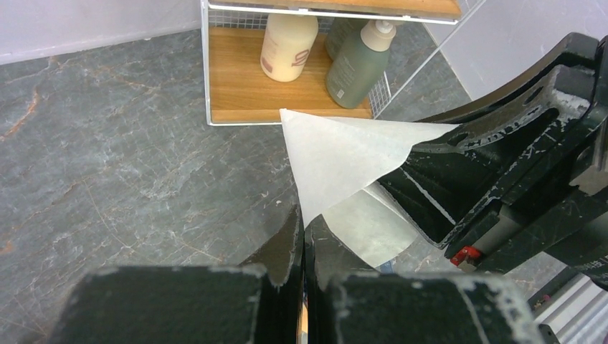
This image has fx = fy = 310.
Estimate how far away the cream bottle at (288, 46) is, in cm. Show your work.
Physical size: about 7.5 cm
Endpoints: (263, 42), (310, 51)
Size in pixels = sqrt((310 - 263)^2 + (51 - 42)^2) = 48 px
Distance from the camera = focal length * physical size / size in pixels = 310 * 7.5 / 48 = 48.4 cm
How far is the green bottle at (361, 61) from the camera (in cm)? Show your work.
Physical size: about 7.6 cm
Endpoints: (340, 50), (382, 73)
Size in pixels = sqrt((382 - 340)^2 + (73 - 50)^2) = 48 px
Distance from the camera = focal length * physical size / size in pixels = 310 * 7.6 / 48 = 49.1 cm
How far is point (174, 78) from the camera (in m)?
0.516
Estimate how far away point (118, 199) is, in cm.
43.5
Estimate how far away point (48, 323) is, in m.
0.372
